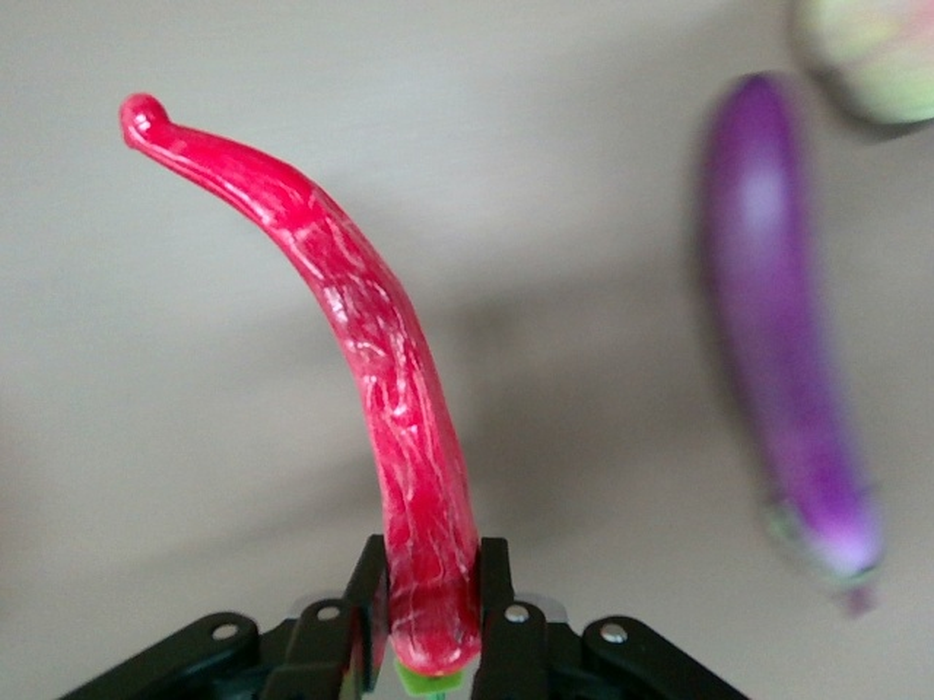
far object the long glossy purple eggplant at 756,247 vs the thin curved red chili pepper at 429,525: the long glossy purple eggplant
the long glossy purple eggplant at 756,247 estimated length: 22.1 cm
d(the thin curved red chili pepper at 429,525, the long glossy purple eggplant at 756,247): 17.0 cm
